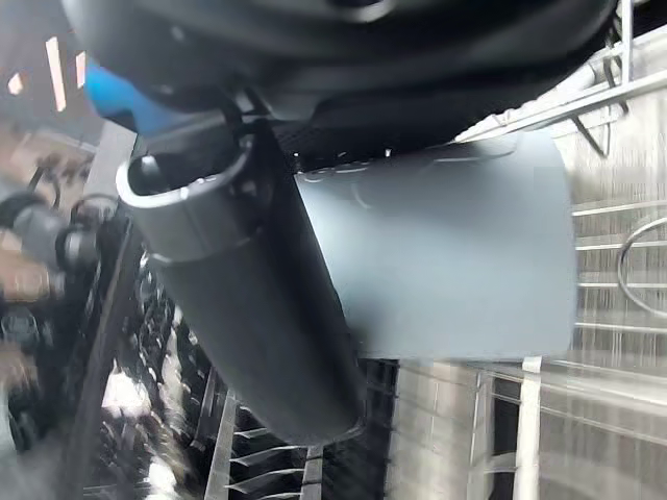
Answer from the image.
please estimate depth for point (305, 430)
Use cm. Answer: 7.8
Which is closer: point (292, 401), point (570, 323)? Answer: point (292, 401)
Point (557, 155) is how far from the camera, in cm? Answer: 8.0
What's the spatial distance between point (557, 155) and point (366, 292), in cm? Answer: 6.0
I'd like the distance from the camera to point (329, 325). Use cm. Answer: 6.7
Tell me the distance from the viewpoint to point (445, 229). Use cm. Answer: 8.4
